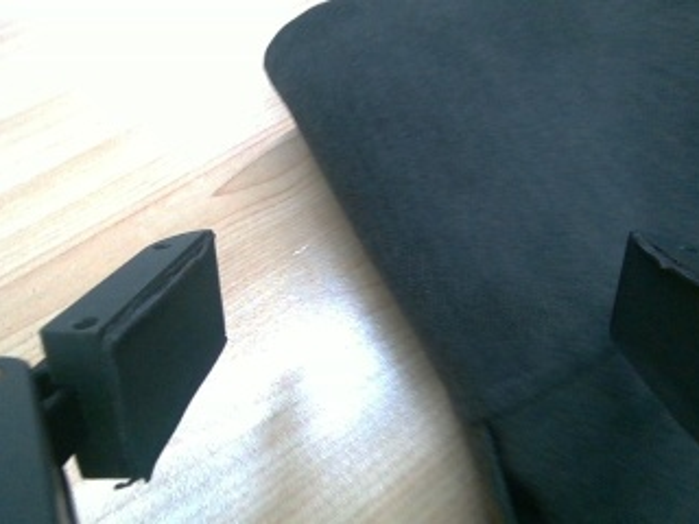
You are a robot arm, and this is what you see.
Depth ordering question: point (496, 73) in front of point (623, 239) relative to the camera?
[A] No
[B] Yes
A

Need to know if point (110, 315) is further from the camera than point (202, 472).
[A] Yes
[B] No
B

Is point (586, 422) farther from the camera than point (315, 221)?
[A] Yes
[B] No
B

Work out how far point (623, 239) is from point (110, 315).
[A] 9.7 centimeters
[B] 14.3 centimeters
B

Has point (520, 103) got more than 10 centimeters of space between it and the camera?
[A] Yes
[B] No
A

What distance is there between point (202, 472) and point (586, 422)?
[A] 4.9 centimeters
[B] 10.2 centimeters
B

